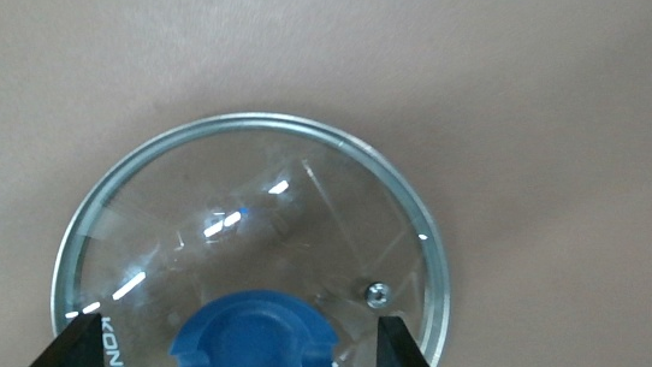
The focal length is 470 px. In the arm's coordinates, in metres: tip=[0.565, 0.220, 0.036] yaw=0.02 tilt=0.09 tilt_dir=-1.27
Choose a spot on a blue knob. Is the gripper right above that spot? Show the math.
Blue knob: at (250, 366)
Going straight down, the gripper lands at: (242, 324)
Gap right in the image ≈ 0.003 m
Gap up in the image ≈ -0.010 m
Image right, in the arm's axes = (cos(yaw), sin(yaw)) = (cos(0.02), sin(0.02)) = (1.000, 0.020)
Image up, in the arm's axes = (-sin(yaw), cos(yaw)) = (-0.020, 1.000)
Move = gap right × image right + gap up × image up = 0.003 × (1.000, 0.020) + (-0.010) × (-0.020, 1.000) = (0.003, -0.010) m
Goal = tip + move = (0.565, 0.220) + (0.003, -0.010) = (0.568, 0.210) m
Length of the move = √(0.003² + (-0.010)²) = 0.010 m
Lined up (within 0.02 m)? 0.010 < 0.02, so yes
